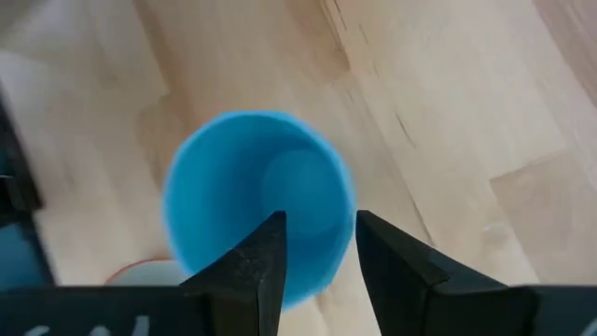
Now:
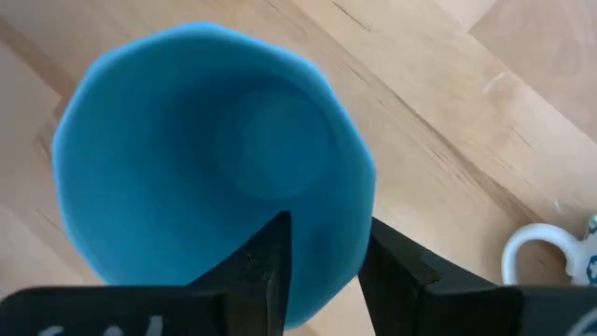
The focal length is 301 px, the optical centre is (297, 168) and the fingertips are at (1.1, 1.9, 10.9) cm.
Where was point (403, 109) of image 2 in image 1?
[414, 217]
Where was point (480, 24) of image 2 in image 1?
[500, 180]
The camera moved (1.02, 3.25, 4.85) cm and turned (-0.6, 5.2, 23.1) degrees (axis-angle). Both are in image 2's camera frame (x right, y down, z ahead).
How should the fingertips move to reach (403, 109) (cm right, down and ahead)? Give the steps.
Match in image 1: (414, 217)
Lens distortion: small
With the camera's turn undone = (414, 217) rotated by (0.6, -5.2, -23.1) degrees = (393, 169)
Disparity in y = 169 - 109 = 60 px
Pixels from centre = 169 - 168 = 1 px
Depth = (focal length * move down - pixels from centre * move ahead) / disparity = (301 * 3.25 - 1 * 4.85) / 60 = (978.25 - 4.85) / 60 = 973.4 / 60 = 16.2 cm
Right of the camera = (x - centre x) * depth / focal length = (403 - 297) * 16.2 / 301 = 5.7 cm
Down from the camera = (y - centre y) * depth / focal length = (109 - 168) * 16.2 / 301 = -3.2 cm
Offset = (right, down, depth) - fingertips = (5.7, -3.2, 16.2) - (1.1, 1.9, 10.9) = (4.6, -5.1, 5.3) cm
Between the fingers? no
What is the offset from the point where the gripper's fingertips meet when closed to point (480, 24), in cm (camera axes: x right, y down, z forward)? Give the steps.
Match in image 1: (500, 180)
Lens distortion: small
With the camera's turn undone = (500, 180) rotated by (0.6, -5.2, -23.1) degrees = (452, 105)
Disparity in y = 105 - 24 = 81 px
Pixels from centre = 105 - 168 = -63 px
Depth = (focal length * move down - pixels from centre * move ahead) / disparity = (301 * 3.25 - (-63) * 4.85) / 81 = (978.25 - (-305.55)) / 81 = 1283.8 / 81 = 15.8 cm
Right of the camera: about 9.8 cm
Down from the camera: about -7.7 cm
Offset = (right, down, depth) - fingertips = (9.8, -7.7, 15.8) - (1.1, 1.9, 10.9) = (8.7, -9.6, 4.9) cm
Between the fingers? no
